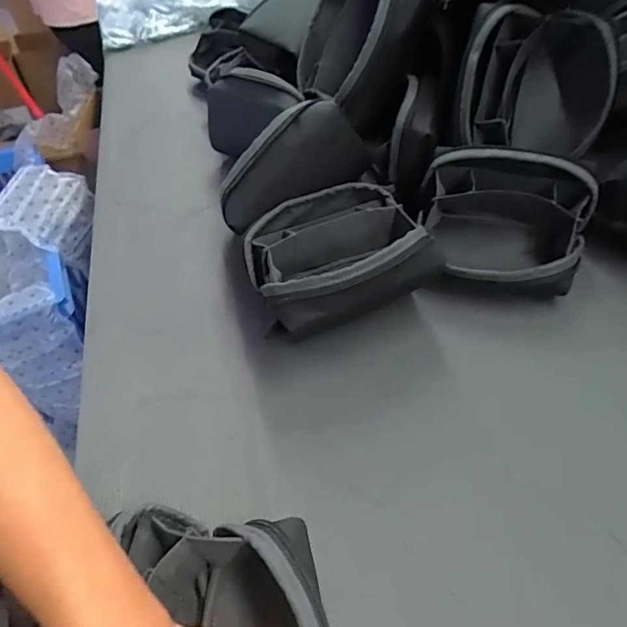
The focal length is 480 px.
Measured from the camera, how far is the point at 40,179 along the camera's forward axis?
4.091ft

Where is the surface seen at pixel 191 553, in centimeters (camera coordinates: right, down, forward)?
(-7.7, 15.1, 30.4)

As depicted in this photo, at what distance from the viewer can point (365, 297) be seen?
436 millimetres

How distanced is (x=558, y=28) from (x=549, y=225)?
192 mm

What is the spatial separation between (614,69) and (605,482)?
0.408m

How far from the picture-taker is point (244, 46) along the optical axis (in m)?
0.728

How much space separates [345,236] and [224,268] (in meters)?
0.167

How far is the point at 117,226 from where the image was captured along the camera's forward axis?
67.0 centimetres

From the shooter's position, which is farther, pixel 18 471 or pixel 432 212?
pixel 432 212

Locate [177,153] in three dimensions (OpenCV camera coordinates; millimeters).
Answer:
(-272, -320, 963)

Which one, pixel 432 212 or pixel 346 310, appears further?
pixel 432 212

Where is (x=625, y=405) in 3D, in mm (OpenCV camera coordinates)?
(308, 91, 478)

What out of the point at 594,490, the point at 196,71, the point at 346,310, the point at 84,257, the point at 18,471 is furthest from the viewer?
the point at 84,257

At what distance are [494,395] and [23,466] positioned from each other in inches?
17.22

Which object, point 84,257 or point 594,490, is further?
point 84,257

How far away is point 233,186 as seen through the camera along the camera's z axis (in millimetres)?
486

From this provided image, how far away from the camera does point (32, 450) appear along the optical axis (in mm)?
243

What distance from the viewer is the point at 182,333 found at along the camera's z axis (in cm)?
53.3

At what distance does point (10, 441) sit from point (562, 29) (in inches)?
22.58

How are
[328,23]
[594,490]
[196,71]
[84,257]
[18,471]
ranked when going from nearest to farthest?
[18,471] → [594,490] → [328,23] → [196,71] → [84,257]

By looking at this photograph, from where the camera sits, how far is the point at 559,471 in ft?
1.631

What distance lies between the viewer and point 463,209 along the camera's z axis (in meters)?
0.519
